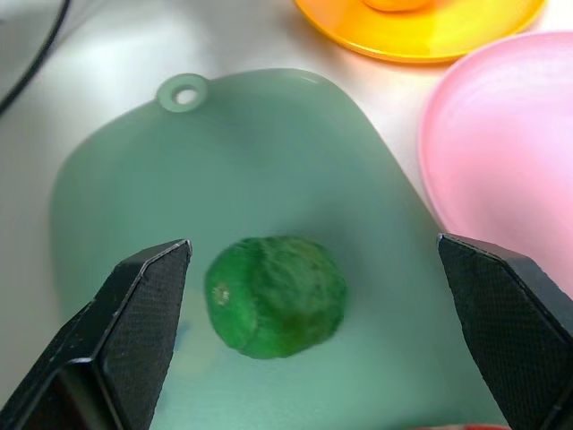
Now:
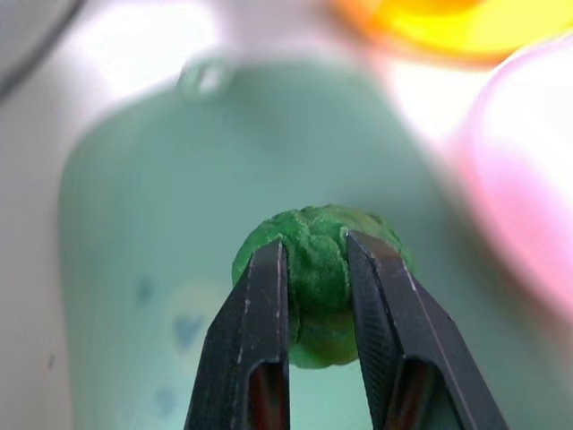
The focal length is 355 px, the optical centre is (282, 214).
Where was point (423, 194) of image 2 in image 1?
[394, 189]
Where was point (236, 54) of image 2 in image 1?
[213, 67]
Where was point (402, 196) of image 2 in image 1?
[375, 192]
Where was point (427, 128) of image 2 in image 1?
[396, 126]
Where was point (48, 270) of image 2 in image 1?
[49, 285]
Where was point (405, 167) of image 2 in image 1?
[376, 165]
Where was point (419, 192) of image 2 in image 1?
[390, 187]
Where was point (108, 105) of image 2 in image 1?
[95, 124]
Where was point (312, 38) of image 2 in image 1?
[283, 47]
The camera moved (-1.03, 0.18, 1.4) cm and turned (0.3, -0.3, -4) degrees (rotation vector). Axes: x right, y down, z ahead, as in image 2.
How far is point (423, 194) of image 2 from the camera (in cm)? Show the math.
Same point in image 1: (394, 189)
Lens distortion: small
Without the rotation = (394, 189) rotated by (-0.3, 0.3, 4) degrees = (397, 199)
Shift in x = 397 − 423 = -26 px
Pixels from centre = 397 − 282 = 115 px
Depth = (focal length × move right − pixels from centre × move ahead) / shift = (355 × (-1.03) − 115 × 1.4) / (-26) = (-365.65 − 161) / (-26) = -526.65 / (-26) = 20.3 cm
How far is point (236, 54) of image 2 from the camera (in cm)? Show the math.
Same point in image 1: (213, 67)
Lens distortion: small
Without the rotation = (213, 67) rotated by (-0.3, 0.3, 4) degrees = (225, 65)
Shift in x = 225 − 236 = -11 px
Pixels from centre = 225 − 282 = -57 px
Depth = (focal length × move right − pixels from centre × move ahead) / shift = (355 × (-1.03) − (-57) × 1.4) / (-11) = (-365.65 − (-79.8)) / (-11) = -285.85 / (-11) = 26.0 cm
